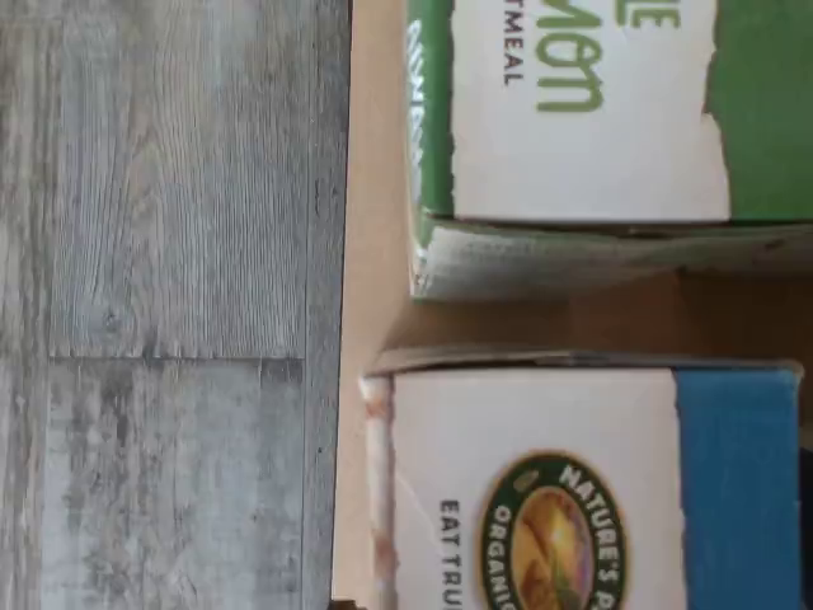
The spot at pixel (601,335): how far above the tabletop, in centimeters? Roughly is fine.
Measured up from the tabletop, the spot at pixel (601,335) is at 0 cm.

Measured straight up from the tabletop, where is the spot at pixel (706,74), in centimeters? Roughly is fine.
Measured up from the tabletop, the spot at pixel (706,74) is at 20 cm.

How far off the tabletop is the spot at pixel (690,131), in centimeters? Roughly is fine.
The spot at pixel (690,131) is 20 cm above the tabletop.

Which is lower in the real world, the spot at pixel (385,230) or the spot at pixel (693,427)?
Of the spot at pixel (385,230) and the spot at pixel (693,427), the spot at pixel (385,230) is lower.

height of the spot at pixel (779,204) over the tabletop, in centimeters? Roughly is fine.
Relative to the tabletop, the height of the spot at pixel (779,204) is 20 cm.

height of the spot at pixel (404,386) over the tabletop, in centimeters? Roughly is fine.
The spot at pixel (404,386) is 20 cm above the tabletop.

